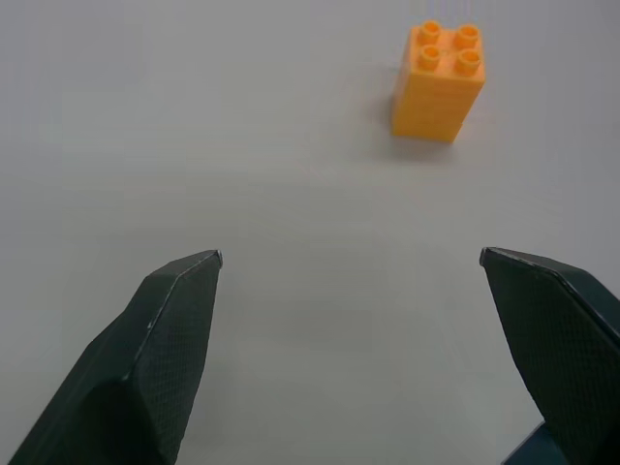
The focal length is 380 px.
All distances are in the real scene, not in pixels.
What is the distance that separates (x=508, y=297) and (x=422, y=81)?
0.328 ft

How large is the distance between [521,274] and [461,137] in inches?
4.28

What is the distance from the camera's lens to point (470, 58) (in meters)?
0.150

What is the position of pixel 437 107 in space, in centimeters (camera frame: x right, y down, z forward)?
(5.3, -5.3, 15.8)

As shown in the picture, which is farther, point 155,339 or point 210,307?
point 210,307

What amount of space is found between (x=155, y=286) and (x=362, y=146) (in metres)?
0.122

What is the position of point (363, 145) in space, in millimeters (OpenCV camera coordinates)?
(24, -39, 170)

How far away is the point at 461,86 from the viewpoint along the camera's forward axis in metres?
0.150

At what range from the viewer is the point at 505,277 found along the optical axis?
8.8 cm

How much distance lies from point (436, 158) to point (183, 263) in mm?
124

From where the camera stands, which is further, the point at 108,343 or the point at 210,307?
the point at 210,307

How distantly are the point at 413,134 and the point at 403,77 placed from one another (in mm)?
25

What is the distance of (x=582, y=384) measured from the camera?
0.063 meters

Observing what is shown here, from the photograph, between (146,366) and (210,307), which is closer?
(146,366)

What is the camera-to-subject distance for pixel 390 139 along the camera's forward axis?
0.172 metres

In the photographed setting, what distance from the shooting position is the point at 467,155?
167 millimetres

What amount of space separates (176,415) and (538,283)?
7.3cm

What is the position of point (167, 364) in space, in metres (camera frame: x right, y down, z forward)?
(-0.024, 0.022, 0.064)

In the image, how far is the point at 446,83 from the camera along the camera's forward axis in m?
0.150

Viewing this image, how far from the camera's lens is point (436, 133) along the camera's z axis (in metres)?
0.168

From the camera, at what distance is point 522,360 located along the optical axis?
7.9 cm
